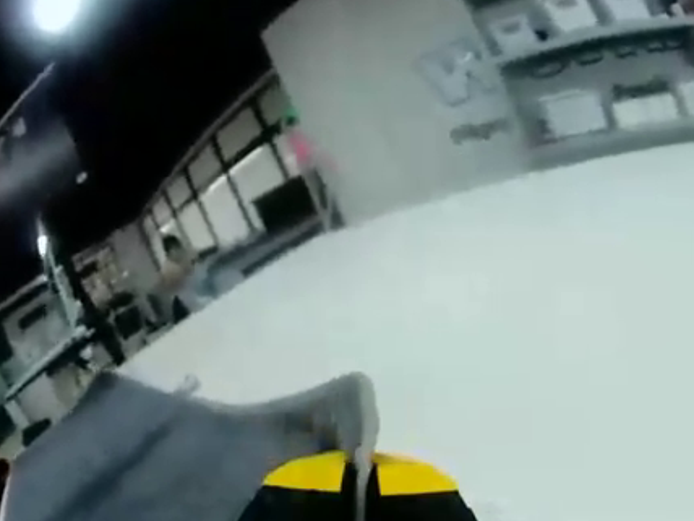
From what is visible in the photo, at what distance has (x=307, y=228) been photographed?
288.9 cm

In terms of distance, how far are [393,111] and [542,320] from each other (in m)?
2.696

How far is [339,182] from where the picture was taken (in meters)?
3.010

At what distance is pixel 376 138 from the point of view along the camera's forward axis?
2737mm

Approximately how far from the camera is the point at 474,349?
0.215 meters

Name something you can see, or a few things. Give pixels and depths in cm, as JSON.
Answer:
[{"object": "towel", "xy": [137, 486], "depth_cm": 19.4}, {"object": "table", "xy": [591, 330], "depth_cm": 17.2}]

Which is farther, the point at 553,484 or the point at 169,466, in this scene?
the point at 169,466

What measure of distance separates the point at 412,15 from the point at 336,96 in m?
0.962

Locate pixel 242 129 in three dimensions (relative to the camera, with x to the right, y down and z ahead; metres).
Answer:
(-1.348, -1.732, 4.110)

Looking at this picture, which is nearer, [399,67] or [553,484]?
[553,484]

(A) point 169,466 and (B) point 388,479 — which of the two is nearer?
(B) point 388,479

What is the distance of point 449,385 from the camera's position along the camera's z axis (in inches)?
7.55

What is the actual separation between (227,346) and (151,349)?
0.365 m

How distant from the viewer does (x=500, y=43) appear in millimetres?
1591

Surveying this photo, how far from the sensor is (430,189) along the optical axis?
2.728 metres

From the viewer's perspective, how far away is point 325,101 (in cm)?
275.8

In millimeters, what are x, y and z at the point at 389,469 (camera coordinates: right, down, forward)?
(13, 61, 87)

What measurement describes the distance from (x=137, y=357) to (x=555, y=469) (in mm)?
829
